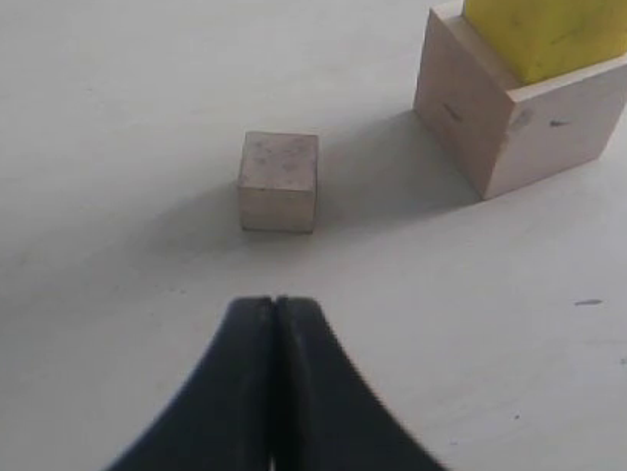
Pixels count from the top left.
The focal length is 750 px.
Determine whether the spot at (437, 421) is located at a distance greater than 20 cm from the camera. Yes
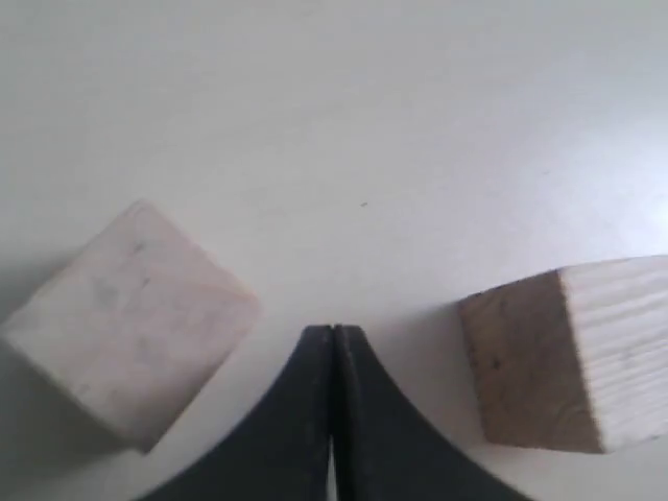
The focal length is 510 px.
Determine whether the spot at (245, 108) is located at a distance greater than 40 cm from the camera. No
